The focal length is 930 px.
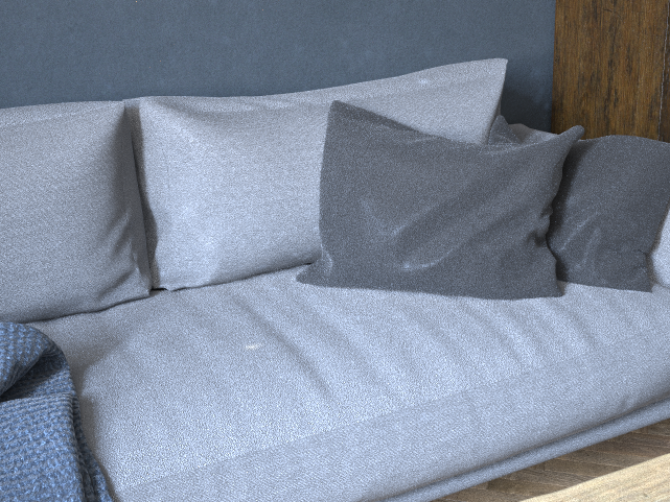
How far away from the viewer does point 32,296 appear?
1671 mm

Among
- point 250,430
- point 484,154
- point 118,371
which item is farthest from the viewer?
point 484,154

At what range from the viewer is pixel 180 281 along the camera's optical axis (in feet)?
6.07

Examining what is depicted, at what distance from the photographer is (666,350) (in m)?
1.65

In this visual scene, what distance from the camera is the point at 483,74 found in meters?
2.12

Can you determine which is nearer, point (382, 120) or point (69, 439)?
point (69, 439)

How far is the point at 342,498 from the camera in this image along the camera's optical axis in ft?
4.50

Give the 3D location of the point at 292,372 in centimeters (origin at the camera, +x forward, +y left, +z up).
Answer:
(149, 7, -20)

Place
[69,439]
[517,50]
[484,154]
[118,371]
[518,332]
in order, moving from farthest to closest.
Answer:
[517,50] → [484,154] → [518,332] → [118,371] → [69,439]

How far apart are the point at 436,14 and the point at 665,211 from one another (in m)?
0.83

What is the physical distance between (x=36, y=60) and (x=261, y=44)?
19.7 inches

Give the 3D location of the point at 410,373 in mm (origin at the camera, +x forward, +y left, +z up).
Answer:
(1513, -124, -201)

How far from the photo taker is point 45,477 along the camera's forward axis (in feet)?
4.02

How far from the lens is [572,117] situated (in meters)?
2.48

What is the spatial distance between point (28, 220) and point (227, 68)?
678 mm

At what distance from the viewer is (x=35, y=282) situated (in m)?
1.66

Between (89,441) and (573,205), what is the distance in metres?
1.02

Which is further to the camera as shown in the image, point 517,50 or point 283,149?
point 517,50

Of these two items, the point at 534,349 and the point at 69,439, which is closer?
the point at 69,439

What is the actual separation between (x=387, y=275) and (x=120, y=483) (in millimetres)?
659

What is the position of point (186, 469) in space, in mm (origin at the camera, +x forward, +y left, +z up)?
(1311, 210, -309)

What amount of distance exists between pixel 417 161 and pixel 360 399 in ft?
1.67

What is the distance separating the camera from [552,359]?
5.22 feet
